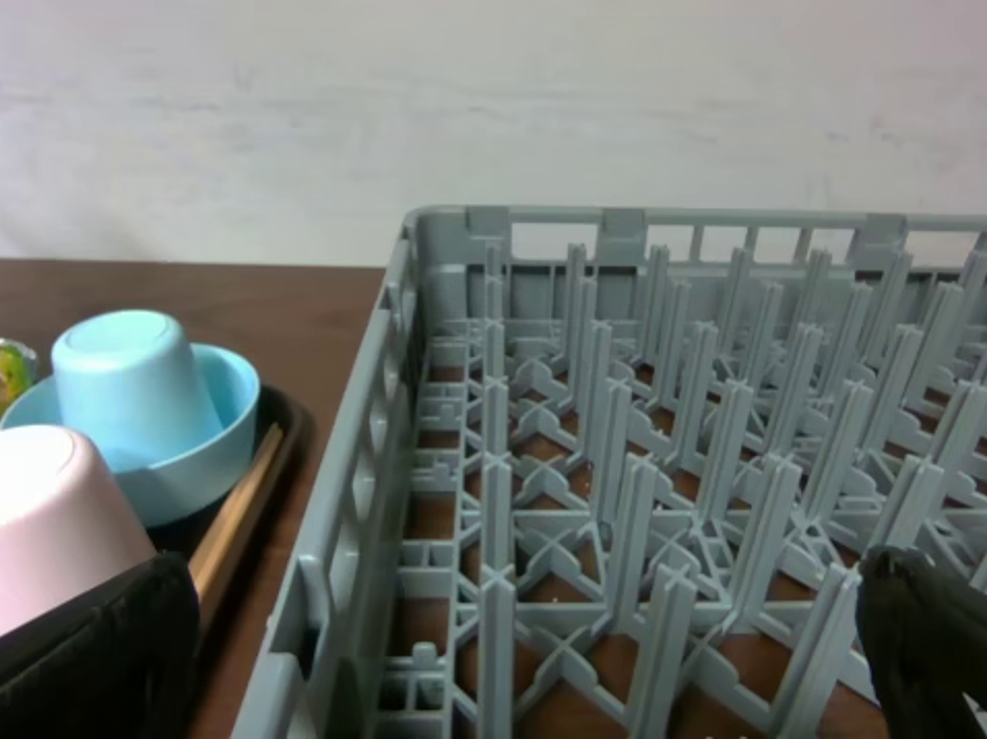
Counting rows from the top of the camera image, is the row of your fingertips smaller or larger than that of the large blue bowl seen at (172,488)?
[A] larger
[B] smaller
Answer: A
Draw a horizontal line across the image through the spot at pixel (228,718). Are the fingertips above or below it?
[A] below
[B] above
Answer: B
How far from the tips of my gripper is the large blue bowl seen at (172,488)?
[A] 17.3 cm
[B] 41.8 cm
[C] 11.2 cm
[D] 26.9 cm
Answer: D
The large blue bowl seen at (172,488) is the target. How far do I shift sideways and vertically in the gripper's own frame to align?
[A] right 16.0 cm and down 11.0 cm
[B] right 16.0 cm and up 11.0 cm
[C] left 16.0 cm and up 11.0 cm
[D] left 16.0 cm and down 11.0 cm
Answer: D
